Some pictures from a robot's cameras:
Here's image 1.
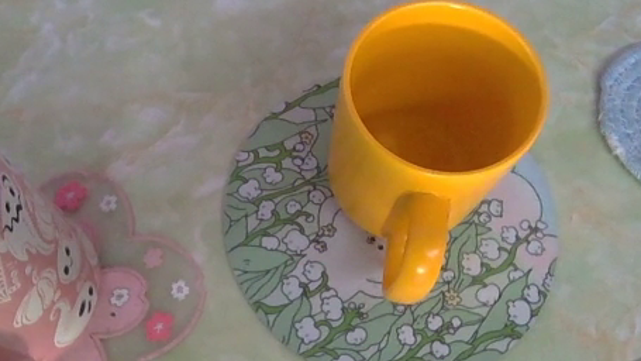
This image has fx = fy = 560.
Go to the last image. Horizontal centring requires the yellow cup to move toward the left.
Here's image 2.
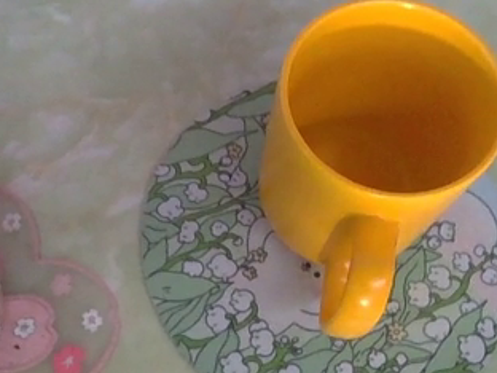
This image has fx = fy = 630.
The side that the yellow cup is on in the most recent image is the right.
